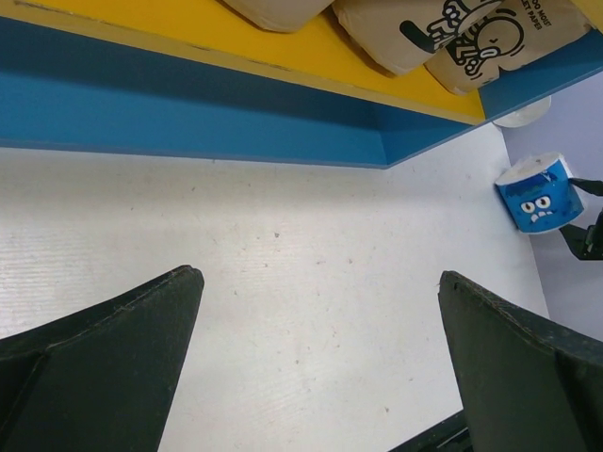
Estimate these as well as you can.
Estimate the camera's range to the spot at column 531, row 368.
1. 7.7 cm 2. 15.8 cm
1. 7.7 cm
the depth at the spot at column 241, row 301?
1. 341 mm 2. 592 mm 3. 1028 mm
1. 341 mm
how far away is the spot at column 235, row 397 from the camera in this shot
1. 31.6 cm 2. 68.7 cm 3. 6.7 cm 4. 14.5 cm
1. 31.6 cm
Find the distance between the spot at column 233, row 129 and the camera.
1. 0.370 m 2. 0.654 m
1. 0.370 m
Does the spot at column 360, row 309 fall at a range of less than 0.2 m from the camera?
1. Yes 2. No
2. No
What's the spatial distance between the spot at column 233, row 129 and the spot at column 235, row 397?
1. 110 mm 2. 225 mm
2. 225 mm
